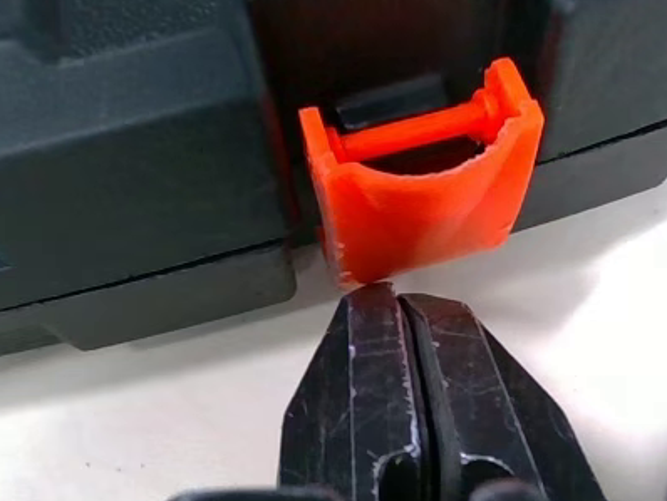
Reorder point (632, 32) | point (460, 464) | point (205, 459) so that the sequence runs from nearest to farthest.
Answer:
point (460, 464) → point (632, 32) → point (205, 459)

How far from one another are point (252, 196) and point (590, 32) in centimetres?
4.8

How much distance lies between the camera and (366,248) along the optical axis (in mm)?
104

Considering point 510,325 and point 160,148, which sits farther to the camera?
point 510,325

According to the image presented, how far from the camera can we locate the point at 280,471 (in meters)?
0.076

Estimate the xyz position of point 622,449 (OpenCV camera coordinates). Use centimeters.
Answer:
(4.9, 3.4, 10.8)

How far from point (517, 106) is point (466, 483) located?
51mm

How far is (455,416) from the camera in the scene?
0.227 ft

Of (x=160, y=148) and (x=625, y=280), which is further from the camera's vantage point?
(x=625, y=280)

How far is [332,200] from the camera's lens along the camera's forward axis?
91 millimetres

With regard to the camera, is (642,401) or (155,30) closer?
(155,30)

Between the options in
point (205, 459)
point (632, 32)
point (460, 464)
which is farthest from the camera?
point (205, 459)

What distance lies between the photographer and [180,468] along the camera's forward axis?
10.7 centimetres

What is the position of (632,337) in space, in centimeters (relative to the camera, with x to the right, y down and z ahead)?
(5.5, 1.6, 11.9)

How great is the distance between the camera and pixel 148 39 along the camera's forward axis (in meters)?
0.078

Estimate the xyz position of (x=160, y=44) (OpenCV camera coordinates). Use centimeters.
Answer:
(-2.0, -2.3, 7.8)

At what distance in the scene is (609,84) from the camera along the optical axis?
0.302 ft

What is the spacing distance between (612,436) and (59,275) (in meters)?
0.092

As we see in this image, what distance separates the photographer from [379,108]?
9.3 centimetres

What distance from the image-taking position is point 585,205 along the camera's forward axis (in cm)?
12.7

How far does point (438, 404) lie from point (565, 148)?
46mm

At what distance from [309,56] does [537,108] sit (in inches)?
1.23

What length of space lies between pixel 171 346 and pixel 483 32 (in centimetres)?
7.5
